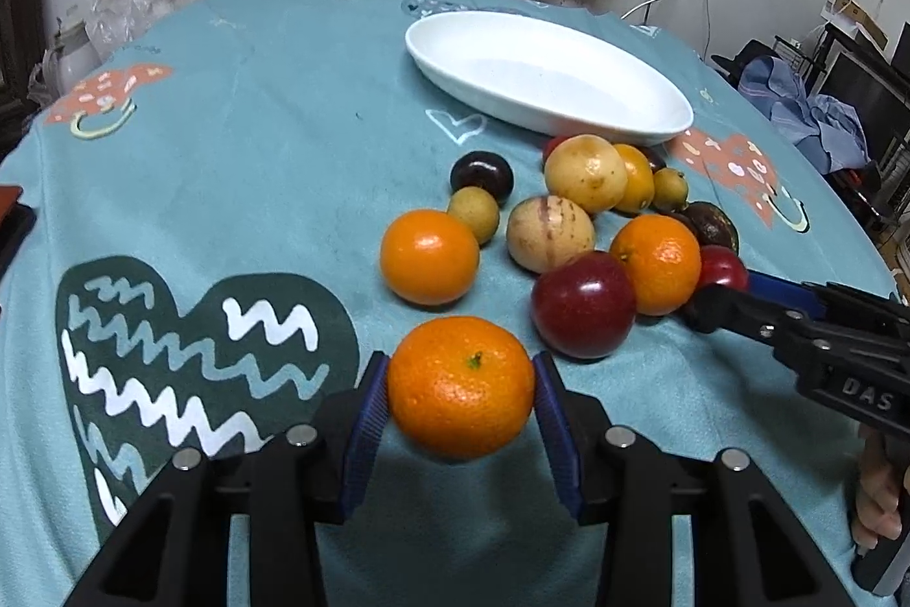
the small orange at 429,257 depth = 0.142 meters
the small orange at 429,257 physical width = 0.038 meters
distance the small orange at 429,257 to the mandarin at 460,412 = 0.061 meters
